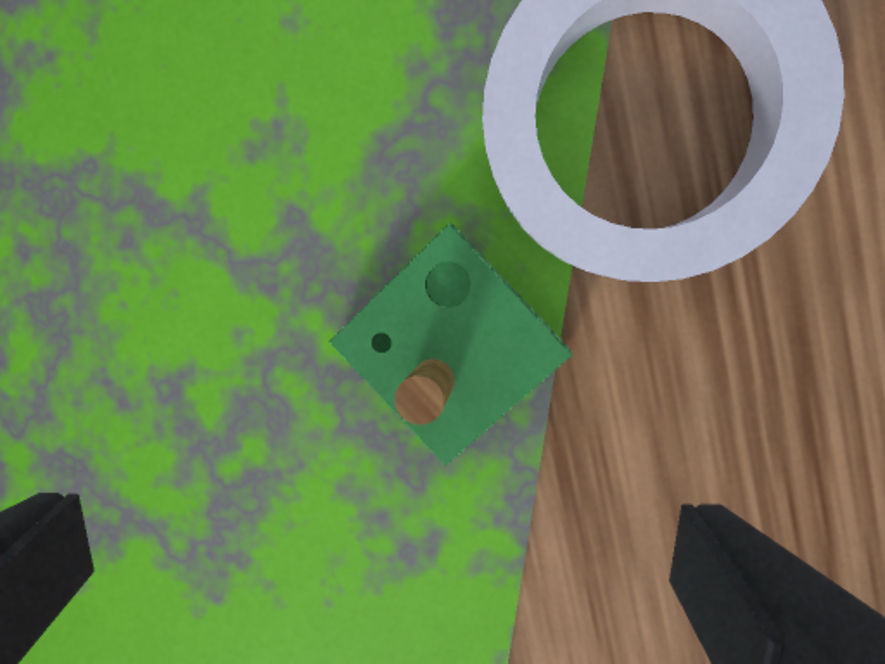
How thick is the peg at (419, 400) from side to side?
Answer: Approximately 1.6 cm.
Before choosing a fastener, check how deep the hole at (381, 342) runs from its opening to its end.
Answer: Approximately 0.5 cm.
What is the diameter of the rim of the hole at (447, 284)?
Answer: Approximately 1.7 cm.
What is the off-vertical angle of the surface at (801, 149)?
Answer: Approximately 90 deg.
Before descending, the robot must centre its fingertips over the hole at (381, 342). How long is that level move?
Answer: Approximately 3.3 cm.
